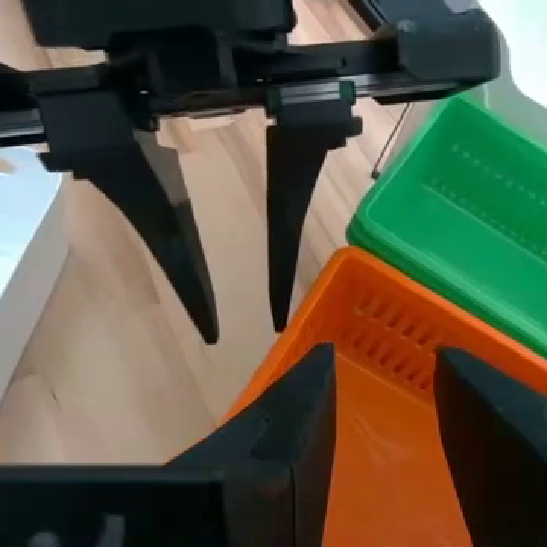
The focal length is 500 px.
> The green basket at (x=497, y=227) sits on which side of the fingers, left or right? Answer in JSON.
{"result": "right"}
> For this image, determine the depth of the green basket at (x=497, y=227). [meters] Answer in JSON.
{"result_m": 0.290}
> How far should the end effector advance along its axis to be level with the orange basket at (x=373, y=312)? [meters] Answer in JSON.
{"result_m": 0.092}
